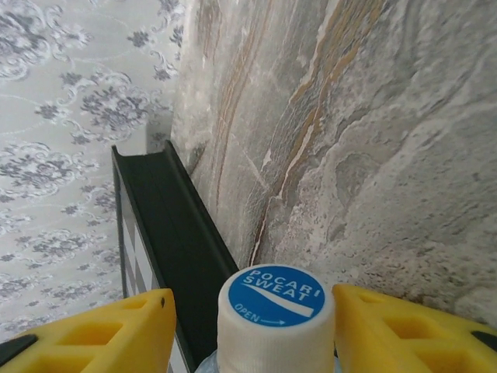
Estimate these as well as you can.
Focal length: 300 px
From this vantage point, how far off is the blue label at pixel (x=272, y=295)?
About 7.9 centimetres from the camera.

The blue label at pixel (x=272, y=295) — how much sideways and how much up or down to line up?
Correction is 0.5 centimetres right and 1.2 centimetres up.

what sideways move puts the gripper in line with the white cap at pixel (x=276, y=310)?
Best guess: 0.6 centimetres right.

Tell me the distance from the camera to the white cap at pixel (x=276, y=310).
7.5 centimetres.

